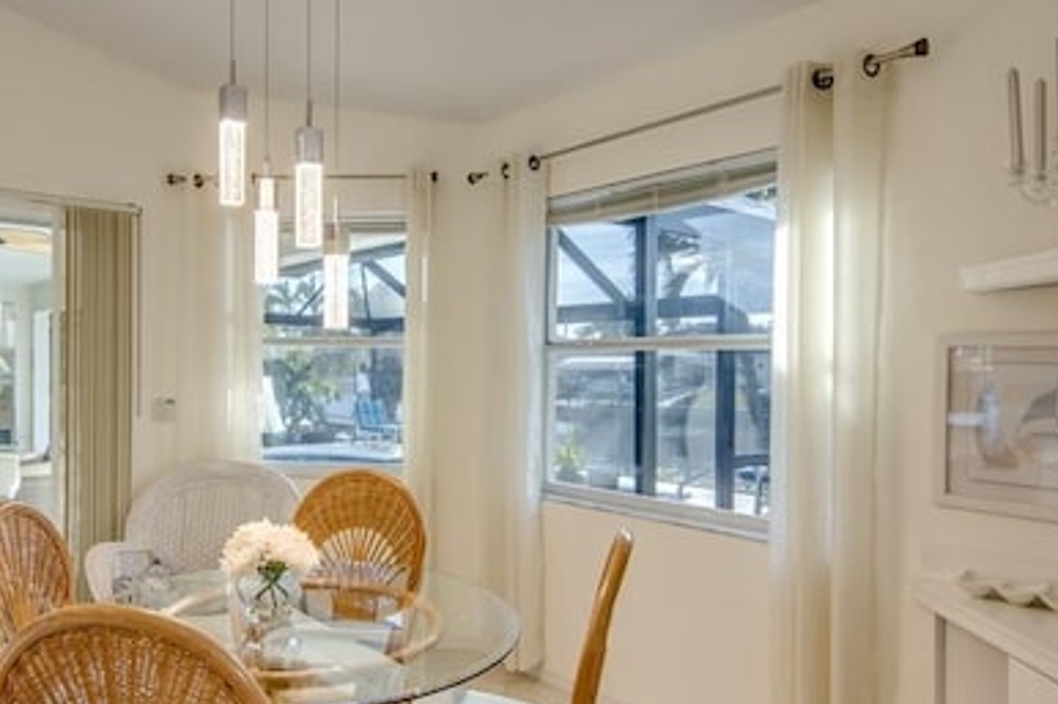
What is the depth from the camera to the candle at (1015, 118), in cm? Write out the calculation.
Opposite edges: (1014, 67), (1017, 181)
Physical span across the line of sight ≈ 29.8 cm
Span in the image = √((1017 - 1014)² + (181 - 67)²) = 114 px
Focal length ≈ 800 px
Depth = focal length × physical span / span in the image = 800 × 29.8 / 114 = 209.1 cm
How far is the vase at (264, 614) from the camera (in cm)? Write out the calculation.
Opposite edges: (257, 573), (257, 669)
Physical span across the line of sight ≈ 23.6 cm
Span in the image = 669 - 573 = 96 px
Depth = focal length × physical span / span in the image = 800 × 23.6 / 96 = 196.7 cm
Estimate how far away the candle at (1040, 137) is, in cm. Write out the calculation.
Opposite edges: (1041, 78), (1040, 182)
Physical span across the line of sight ≈ 27.0 cm
Span in the image = √((1041 - 1040)² + (182 - 78)²) = 104 px
Depth = focal length × physical span / span in the image = 800 × 27.0 / 104 = 207.7 cm
